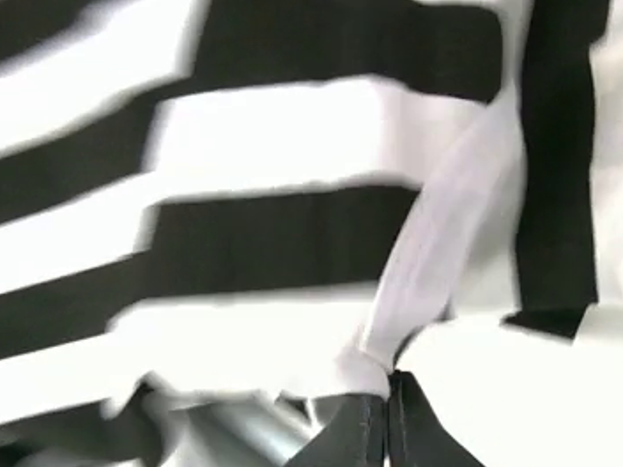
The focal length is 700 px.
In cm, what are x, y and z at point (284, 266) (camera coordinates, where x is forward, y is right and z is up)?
(17.0, -0.6, -0.8)

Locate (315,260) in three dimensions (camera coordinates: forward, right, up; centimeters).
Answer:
(16.7, 0.1, -0.7)

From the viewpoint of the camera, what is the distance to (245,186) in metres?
0.173

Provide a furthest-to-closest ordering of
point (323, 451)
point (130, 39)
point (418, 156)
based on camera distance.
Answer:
point (130, 39) → point (418, 156) → point (323, 451)

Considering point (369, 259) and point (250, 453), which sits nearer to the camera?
point (369, 259)

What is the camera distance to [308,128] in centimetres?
16.7

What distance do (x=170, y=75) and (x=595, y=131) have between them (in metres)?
0.108

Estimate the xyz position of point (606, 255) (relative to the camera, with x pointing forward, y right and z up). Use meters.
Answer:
(0.170, 0.075, -0.005)

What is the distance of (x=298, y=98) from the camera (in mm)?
169

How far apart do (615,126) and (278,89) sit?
8.4cm

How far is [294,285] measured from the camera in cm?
16.9

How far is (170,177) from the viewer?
0.602 feet

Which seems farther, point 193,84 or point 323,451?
point 193,84

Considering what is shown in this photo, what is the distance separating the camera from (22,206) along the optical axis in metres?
0.213

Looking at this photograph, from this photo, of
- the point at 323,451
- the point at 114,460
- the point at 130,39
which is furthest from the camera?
the point at 114,460

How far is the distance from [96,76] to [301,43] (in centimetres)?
5.9

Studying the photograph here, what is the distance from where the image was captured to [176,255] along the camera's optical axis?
0.183m

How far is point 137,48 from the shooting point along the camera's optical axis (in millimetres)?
187

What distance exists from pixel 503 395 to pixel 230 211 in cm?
9.3

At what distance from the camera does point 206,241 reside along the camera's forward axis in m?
0.178

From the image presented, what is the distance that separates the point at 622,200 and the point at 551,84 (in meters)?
0.035

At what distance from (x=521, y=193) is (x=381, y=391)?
78 millimetres
